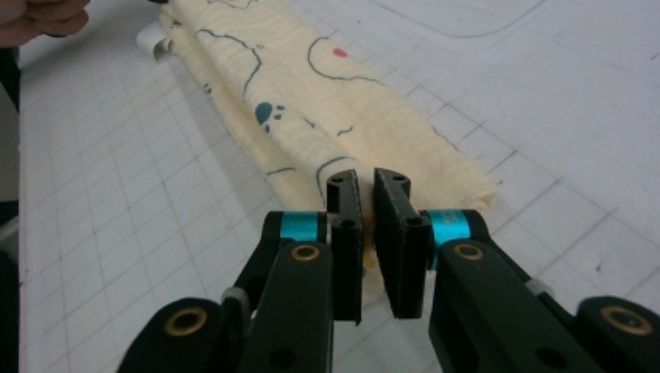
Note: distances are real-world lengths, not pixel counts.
How far does the spot at (83, 344) sit from the spot at (634, 126)? Reply in plain English.
Answer:
It comes to 253mm.
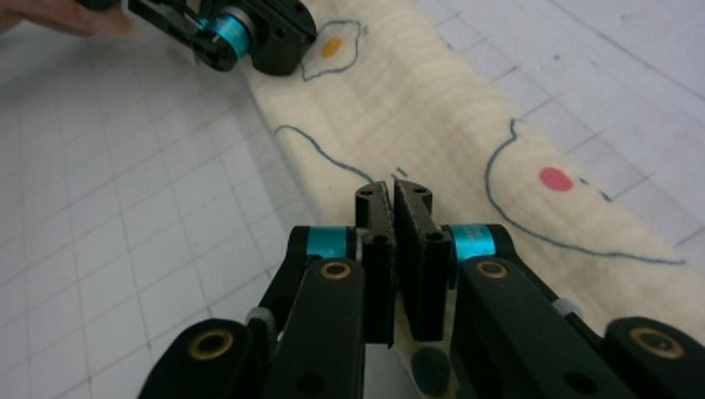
How far does the spot at (619, 120) sit from the spot at (466, 130)? Reply in plain English.
Answer:
It comes to 55mm.
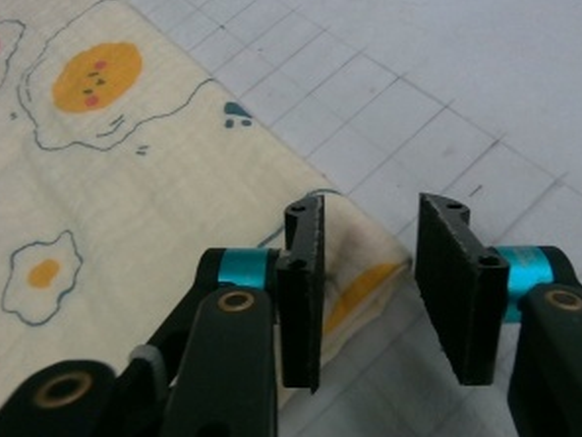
How far does the spot at (85, 223) sit from the spot at (577, 239)? Reply in plain English.
Answer:
It comes to 146mm.
